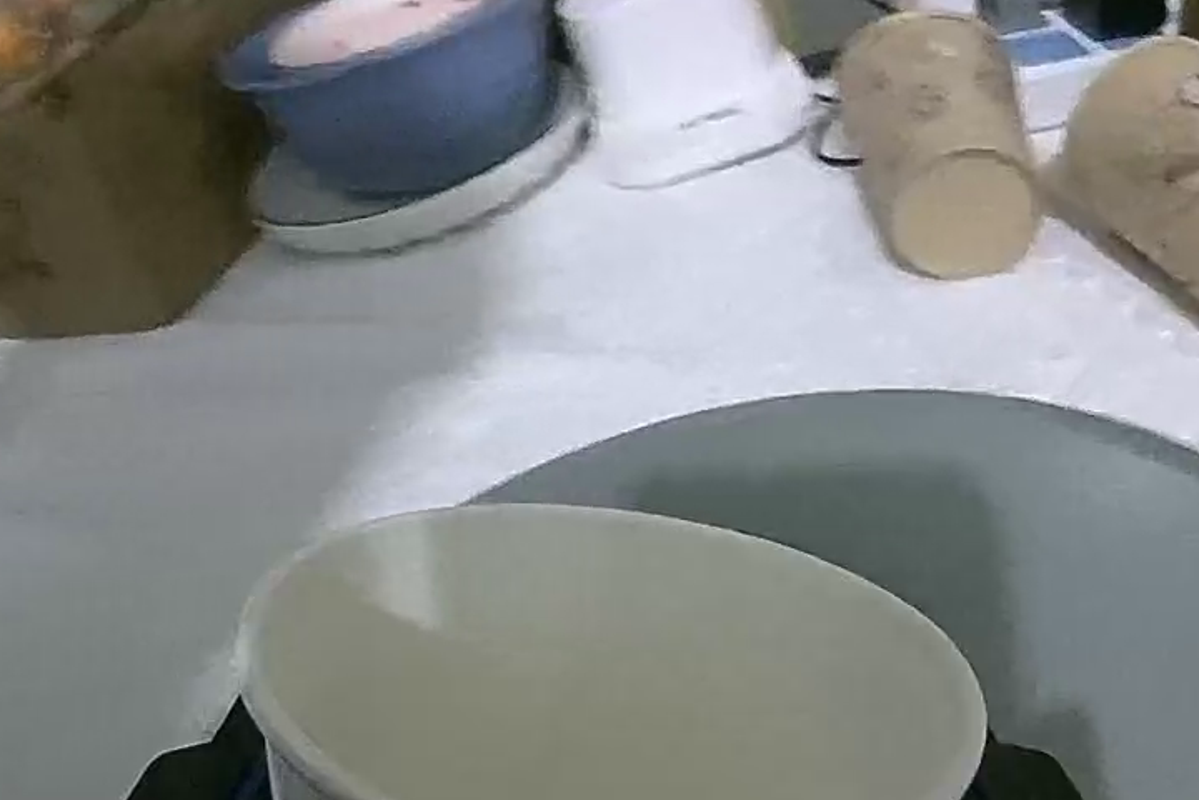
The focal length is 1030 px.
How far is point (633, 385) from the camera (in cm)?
33.3
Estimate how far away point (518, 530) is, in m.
0.108
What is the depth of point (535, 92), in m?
0.467
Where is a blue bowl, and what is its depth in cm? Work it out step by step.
Position in the image: (415, 114)
Endpoints: (281, 140), (546, 24)
Apparent size = √((546 - 281)² + (140 - 24)²) = 289 px
True size ≈ 13.1 cm
Depth = focal length × true size / apparent size = 1030 × 13.1 / 289 = 46.7 cm
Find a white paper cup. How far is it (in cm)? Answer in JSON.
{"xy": [610, 784], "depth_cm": 8.3}
